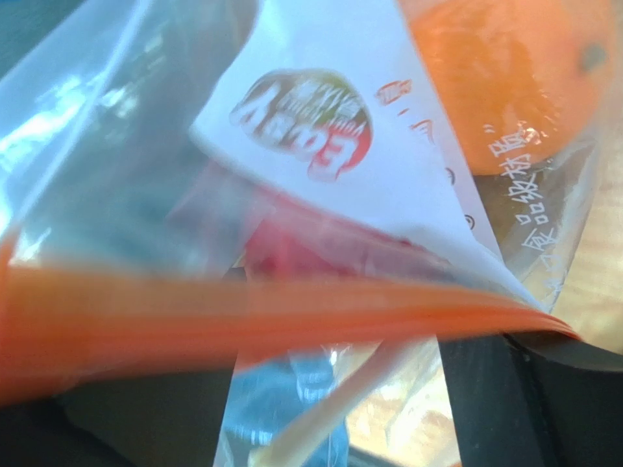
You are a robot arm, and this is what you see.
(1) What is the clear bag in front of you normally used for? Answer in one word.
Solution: Storage
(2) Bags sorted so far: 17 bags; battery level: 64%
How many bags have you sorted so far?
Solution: 17 bags
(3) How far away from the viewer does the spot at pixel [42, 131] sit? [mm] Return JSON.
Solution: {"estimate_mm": 175}
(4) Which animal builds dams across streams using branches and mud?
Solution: The beaver
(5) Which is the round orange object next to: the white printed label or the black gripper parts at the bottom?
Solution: The round orange object is next to the white printed label.
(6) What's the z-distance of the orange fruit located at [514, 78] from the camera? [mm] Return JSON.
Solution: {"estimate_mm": 183}
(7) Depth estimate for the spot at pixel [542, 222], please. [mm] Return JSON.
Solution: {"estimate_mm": 204}
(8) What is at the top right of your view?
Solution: A round orange fruit
